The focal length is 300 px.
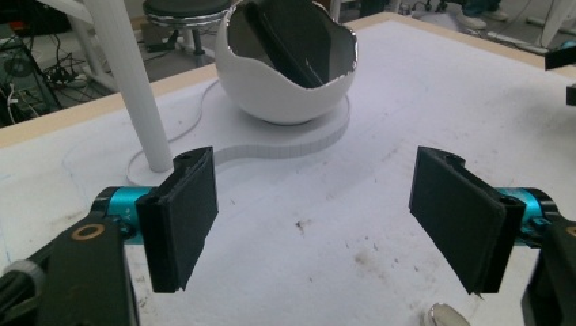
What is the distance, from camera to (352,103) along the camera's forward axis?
0.359 metres

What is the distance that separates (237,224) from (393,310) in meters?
0.122

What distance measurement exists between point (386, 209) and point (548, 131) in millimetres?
248

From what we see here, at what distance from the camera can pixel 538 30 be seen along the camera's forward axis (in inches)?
97.25

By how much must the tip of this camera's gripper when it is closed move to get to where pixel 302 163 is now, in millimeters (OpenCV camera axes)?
(4, -7, 165)

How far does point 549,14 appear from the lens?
2200 millimetres

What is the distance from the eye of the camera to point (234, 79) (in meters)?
0.252

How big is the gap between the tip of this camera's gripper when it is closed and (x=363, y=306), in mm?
116

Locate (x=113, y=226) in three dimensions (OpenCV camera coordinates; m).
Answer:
(-0.040, 0.015, 0.068)

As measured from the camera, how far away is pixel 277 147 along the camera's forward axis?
0.277 metres

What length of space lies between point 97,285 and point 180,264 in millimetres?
25

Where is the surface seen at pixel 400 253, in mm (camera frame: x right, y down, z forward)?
(81, 66, 214)

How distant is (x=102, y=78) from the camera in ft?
5.178

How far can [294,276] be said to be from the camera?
0.650 feet

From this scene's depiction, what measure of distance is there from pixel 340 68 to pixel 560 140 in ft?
0.845

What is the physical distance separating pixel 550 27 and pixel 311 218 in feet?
9.573

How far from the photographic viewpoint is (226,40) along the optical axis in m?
0.243

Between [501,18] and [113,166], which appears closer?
[113,166]

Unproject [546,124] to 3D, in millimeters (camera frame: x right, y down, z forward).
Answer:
(304, -46, 344)

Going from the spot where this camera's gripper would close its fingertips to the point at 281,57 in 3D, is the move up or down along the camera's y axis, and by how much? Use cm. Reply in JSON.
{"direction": "up", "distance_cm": 9.1}

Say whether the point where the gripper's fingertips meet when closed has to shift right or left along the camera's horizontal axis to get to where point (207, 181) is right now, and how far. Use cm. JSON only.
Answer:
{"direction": "left", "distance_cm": 3.6}

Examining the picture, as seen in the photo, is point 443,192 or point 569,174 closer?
point 443,192

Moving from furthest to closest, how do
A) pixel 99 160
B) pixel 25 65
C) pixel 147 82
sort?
1. pixel 25 65
2. pixel 99 160
3. pixel 147 82

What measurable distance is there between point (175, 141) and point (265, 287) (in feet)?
0.529

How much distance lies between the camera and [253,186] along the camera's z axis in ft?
0.839

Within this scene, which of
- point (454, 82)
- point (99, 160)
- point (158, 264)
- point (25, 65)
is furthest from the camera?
point (25, 65)

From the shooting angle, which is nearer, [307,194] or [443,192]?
[443,192]
